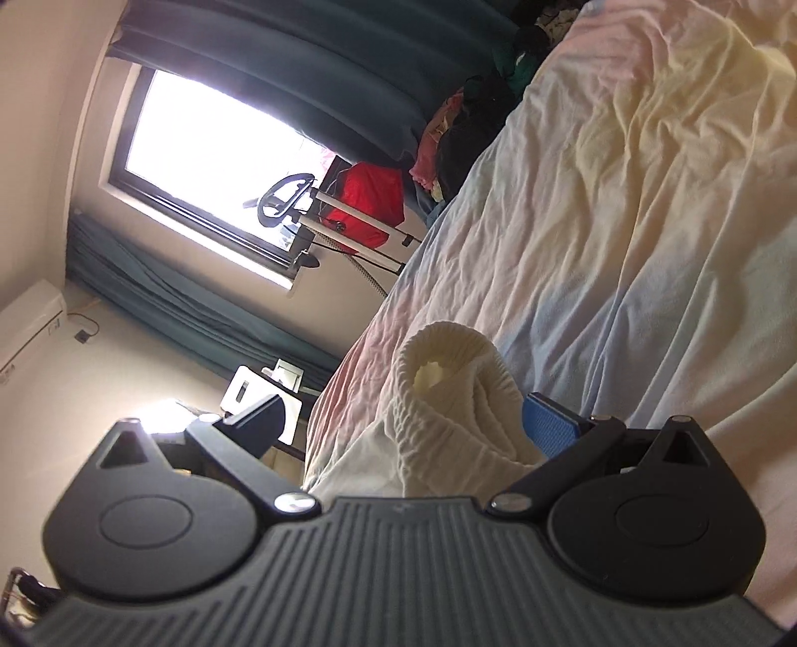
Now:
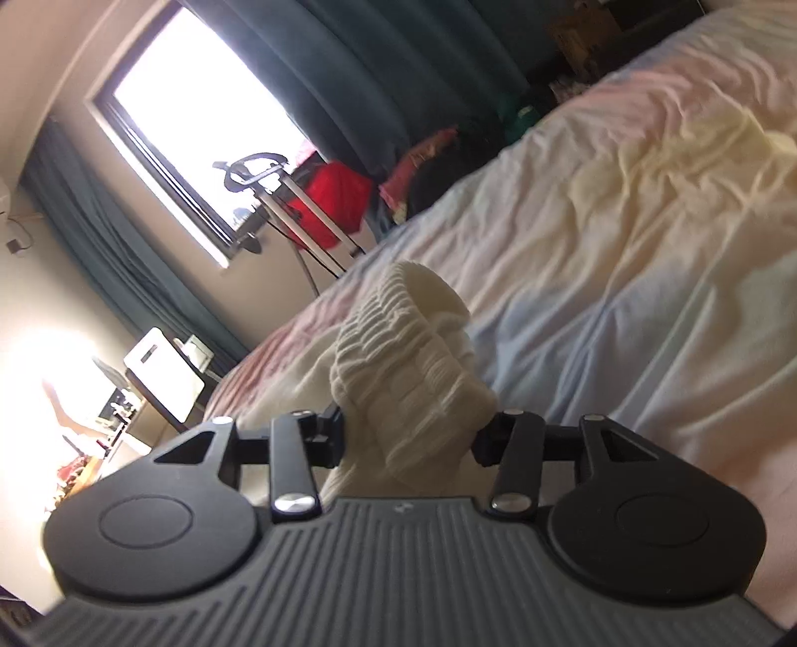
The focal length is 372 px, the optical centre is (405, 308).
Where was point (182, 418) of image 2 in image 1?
[288, 440]
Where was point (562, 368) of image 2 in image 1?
[584, 373]
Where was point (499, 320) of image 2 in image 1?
[530, 323]
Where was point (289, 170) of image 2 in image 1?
[318, 185]
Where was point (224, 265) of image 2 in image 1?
[288, 286]
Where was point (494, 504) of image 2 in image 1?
on the gripper
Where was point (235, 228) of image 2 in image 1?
[288, 249]
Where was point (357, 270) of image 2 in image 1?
[407, 273]
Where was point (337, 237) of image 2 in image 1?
[385, 232]
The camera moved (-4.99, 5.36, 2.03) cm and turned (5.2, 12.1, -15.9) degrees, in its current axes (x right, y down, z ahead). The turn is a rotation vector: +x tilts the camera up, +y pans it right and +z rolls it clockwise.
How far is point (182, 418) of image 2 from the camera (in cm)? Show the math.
Same point in image 1: (288, 440)
Lens distortion: too large to triangulate
Estimated depth ≈ 127.1 cm
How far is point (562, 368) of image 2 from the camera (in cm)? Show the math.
Same point in image 1: (584, 373)
Lens distortion: too large to triangulate
Estimated depth ≈ 23.1 cm
